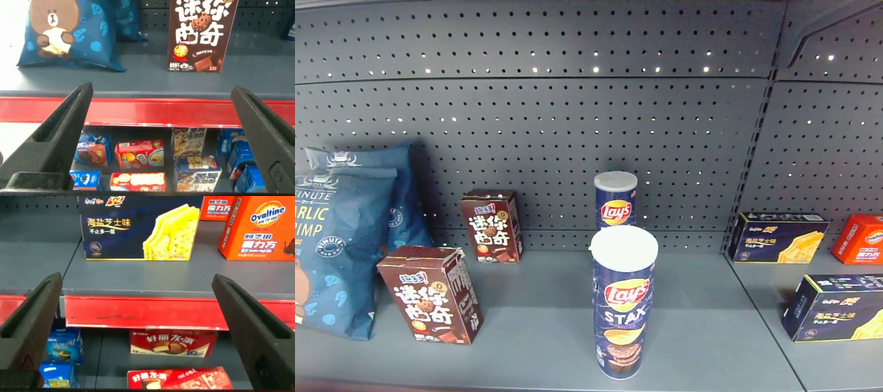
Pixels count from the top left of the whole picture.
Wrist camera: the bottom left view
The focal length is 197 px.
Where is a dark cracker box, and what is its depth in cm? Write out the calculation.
Pixel: (141, 221)
Edge pixels: (80, 219), (198, 219)
Apparent size = 198 − 80 = 118 px
Physical size ≈ 17.4 cm
Distance from the camera = focal length × physical size ÷ apparent size = 197 × 17.4 ÷ 118 = 29.0 cm
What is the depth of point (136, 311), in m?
0.263
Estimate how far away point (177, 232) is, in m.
0.298
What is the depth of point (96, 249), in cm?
32.0
